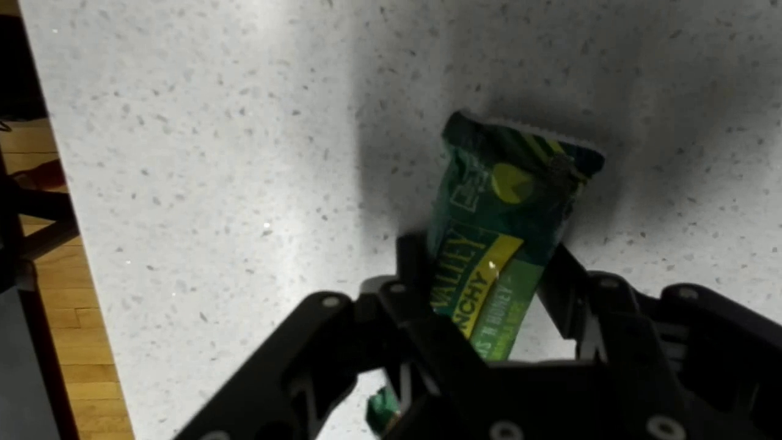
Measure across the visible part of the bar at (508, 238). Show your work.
Physical size ≈ 4.1 cm
Opposite edges: (435, 202), (550, 259)
Apparent size = √((550 − 435)² + (259 − 202)²) = 128 px
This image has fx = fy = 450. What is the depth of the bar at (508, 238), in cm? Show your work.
Depth = focal length × physical size ÷ apparent size = 450 × 4.1 ÷ 128 = 14.4 cm
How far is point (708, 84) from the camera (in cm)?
15.0
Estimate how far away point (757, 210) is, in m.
0.165
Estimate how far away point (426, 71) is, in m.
0.148
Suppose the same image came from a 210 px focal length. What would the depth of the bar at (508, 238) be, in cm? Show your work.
Depth = focal length × physical size ÷ apparent size = 210 × 4.1 ÷ 128 = 6.7 cm
